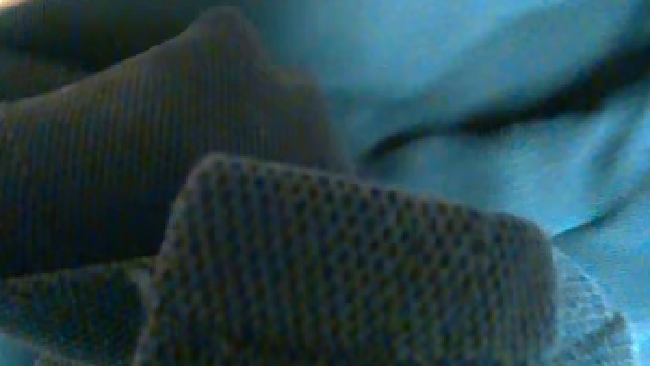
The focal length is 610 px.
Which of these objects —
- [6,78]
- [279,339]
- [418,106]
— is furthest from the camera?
[418,106]

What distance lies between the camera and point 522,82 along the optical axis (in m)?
0.167

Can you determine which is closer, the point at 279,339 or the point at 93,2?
the point at 279,339

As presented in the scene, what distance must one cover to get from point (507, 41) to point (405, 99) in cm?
3.1

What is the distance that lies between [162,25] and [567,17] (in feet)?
0.344

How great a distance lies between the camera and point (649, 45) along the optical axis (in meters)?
0.164

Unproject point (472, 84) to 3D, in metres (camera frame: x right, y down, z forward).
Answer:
(0.040, -0.027, 0.166)

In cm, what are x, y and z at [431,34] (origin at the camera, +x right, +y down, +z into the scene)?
(2.8, -3.9, 15.7)

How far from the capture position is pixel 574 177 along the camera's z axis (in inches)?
6.91

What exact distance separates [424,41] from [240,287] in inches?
4.77

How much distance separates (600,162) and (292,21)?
96 millimetres

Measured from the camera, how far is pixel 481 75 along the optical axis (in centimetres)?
16.5

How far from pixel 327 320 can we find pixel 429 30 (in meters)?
0.120

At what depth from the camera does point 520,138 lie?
172 mm

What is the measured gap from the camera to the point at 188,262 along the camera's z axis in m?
0.051

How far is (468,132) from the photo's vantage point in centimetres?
17.3

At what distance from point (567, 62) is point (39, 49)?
0.455 feet

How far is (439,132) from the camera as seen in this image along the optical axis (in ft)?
0.565

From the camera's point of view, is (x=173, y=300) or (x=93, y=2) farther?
(x=93, y=2)

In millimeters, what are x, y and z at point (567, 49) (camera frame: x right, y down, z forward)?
(65, -36, 163)

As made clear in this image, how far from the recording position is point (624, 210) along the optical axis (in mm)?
183

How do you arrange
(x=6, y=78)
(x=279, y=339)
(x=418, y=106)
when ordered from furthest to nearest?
(x=418, y=106), (x=6, y=78), (x=279, y=339)
